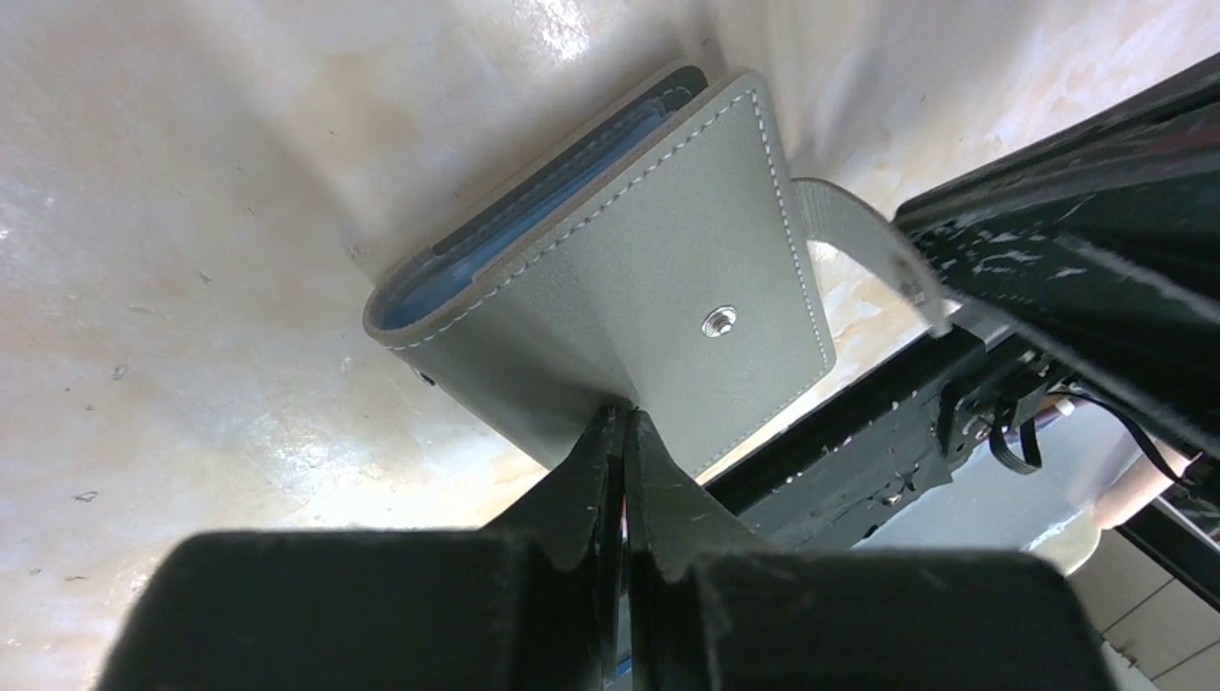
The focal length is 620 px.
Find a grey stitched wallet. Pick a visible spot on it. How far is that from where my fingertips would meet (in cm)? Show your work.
Where the fingertips would meet: pixel (620, 426), depth ~ 14.9 cm
Grey stitched wallet: pixel (566, 310), depth ~ 11.2 cm
Forward = object depth - fingertip depth = 11.2 - 14.9 = -3.7 cm
Right of the fingertips ~ -1.0 cm
Down from the fingertips ~ -2.6 cm
Straight-line distance = sqrt(forward**2 + right**2 + down**2) = sqrt((-3.7)**2 + (-1.0)**2 + (-2.6)**2) = 4.6 cm
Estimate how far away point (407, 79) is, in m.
0.09
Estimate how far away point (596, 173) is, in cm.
11.2
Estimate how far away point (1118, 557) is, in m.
3.23
